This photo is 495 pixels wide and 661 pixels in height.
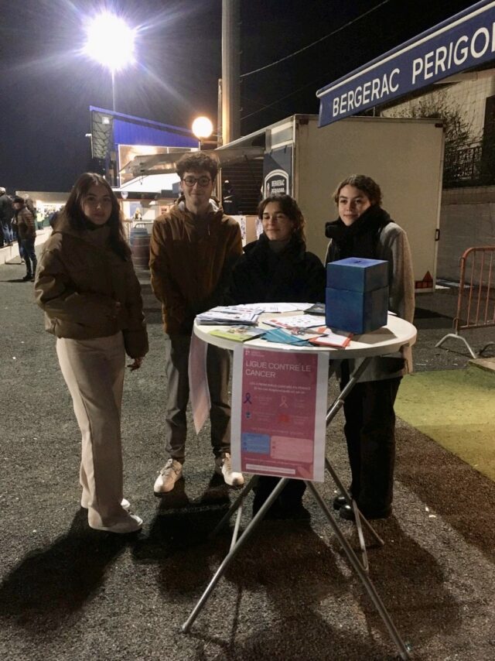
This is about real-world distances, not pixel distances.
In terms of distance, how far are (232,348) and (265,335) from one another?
154 mm

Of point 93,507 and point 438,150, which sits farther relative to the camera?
point 438,150

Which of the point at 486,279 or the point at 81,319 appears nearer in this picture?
the point at 81,319

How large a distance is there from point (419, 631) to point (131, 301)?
2.04 meters

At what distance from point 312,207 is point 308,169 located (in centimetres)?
56

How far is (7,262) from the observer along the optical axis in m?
17.2

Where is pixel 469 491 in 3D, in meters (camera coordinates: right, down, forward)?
(1.37, 0.99, 3.34)

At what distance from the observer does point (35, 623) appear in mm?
2262

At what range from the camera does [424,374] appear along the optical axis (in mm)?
5676

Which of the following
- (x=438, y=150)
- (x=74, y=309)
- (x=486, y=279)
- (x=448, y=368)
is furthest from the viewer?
(x=486, y=279)

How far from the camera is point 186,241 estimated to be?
10.7 ft

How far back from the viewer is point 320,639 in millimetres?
2170

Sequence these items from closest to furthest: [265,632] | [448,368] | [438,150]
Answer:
[265,632] → [448,368] → [438,150]

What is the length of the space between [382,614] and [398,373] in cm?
110

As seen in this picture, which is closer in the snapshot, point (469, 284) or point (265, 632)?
point (265, 632)

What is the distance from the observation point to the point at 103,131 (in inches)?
1212

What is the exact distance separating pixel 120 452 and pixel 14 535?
0.72 meters

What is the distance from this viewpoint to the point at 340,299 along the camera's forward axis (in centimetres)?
217

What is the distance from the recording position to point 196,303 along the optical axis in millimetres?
3303

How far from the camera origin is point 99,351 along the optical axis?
276cm

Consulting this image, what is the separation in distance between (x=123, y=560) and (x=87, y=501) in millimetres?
435

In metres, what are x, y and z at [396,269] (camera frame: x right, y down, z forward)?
(0.77, -0.31, 2.80)

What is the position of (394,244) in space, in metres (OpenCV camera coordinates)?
(0.76, -0.44, 2.81)
